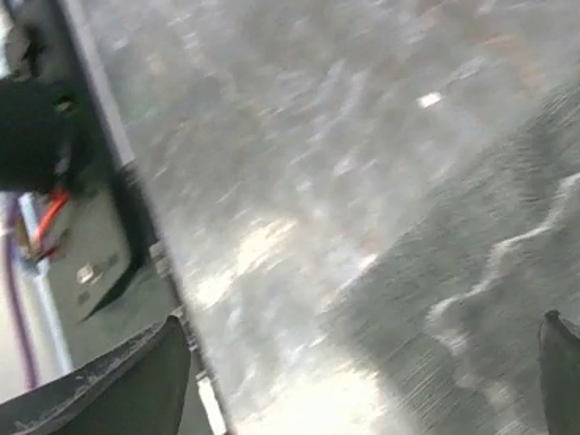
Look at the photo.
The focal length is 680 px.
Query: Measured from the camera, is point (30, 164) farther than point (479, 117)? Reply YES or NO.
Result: YES.
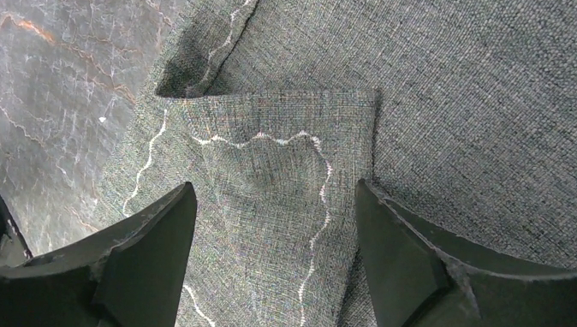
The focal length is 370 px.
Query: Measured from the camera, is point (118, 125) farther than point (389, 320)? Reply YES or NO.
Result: YES.
